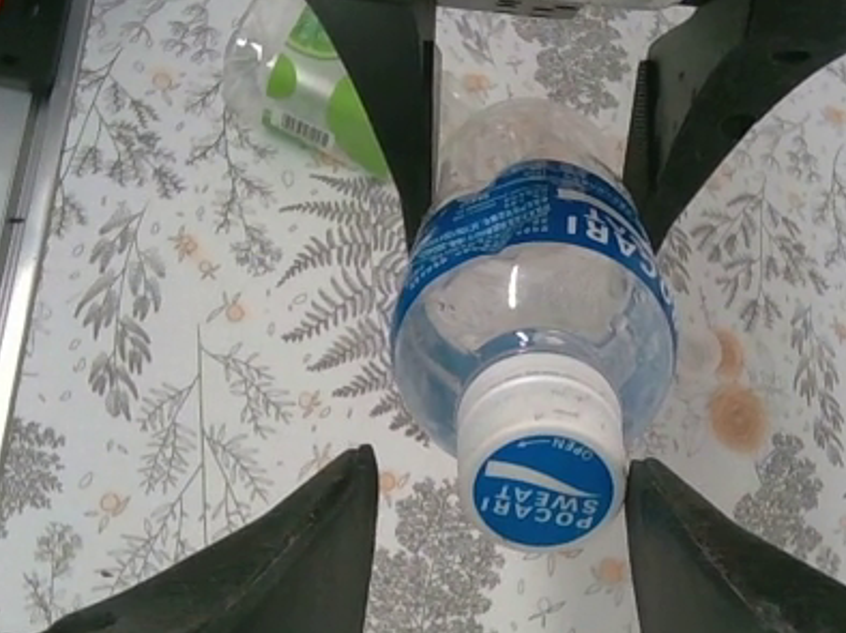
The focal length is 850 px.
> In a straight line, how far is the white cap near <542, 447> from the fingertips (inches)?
approximately 0.5 inches
